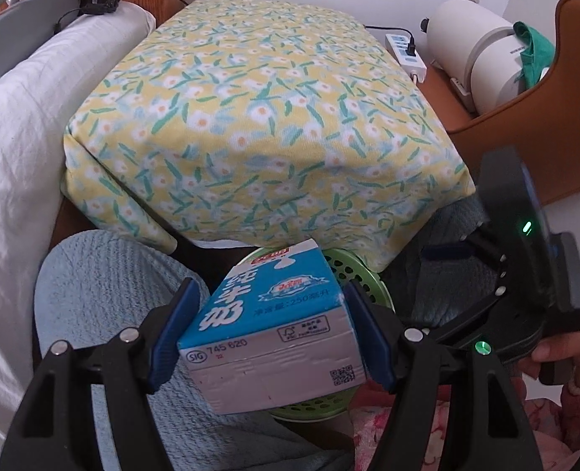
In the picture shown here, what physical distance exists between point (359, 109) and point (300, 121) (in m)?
0.07

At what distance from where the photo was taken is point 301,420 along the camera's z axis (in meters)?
0.27

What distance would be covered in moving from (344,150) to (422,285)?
197mm

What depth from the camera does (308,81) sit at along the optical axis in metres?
0.22

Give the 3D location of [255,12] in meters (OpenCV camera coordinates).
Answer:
(-0.055, -0.413, 0.344)

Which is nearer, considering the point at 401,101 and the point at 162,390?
the point at 162,390

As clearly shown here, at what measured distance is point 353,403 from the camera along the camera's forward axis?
222 millimetres

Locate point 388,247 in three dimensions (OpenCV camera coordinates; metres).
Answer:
(0.127, 0.016, 0.317)

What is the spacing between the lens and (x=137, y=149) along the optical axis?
0.18 meters

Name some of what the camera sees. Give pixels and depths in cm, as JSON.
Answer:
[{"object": "green perforated trash basket", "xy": [354, 271], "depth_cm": 39.2}, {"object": "yellow flowered cloth", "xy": [266, 117], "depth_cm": 18.6}, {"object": "power strip", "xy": [401, 48], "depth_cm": 41.1}]

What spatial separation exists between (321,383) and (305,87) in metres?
0.24

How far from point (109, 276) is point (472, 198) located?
36.5 cm

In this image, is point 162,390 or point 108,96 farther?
point 108,96

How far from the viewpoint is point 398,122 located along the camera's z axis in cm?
21.9

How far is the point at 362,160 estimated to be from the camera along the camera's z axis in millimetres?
212

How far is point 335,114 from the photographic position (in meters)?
0.20

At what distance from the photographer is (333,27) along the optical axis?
0.36m

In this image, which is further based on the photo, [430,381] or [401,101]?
[401,101]
